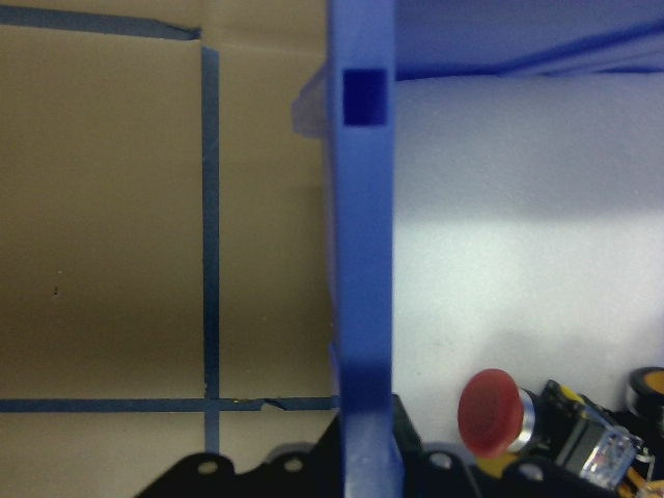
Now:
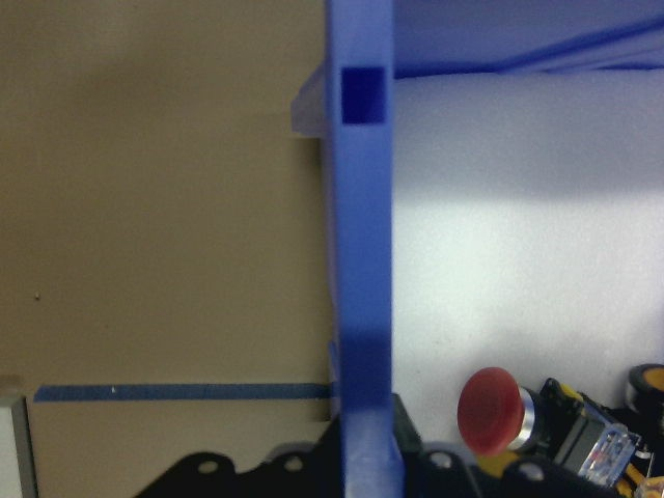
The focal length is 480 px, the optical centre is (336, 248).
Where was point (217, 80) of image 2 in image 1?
out of view
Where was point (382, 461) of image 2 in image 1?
moved
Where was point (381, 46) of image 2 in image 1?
moved
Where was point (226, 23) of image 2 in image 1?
out of view
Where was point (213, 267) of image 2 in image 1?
out of view
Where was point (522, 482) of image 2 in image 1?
on the gripper
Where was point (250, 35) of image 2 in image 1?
out of view
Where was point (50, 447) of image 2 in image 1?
out of view
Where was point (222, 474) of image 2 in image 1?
on the gripper
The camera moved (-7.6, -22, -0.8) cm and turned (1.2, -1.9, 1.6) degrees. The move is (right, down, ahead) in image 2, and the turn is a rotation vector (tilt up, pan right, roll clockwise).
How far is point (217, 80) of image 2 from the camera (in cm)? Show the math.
Same point in image 1: out of view, so can't triangulate
Estimated depth ≈ 24.6 cm
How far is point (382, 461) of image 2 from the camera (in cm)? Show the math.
Same point in image 1: it moved, so can't triangulate
Estimated depth ≈ 11.1 cm
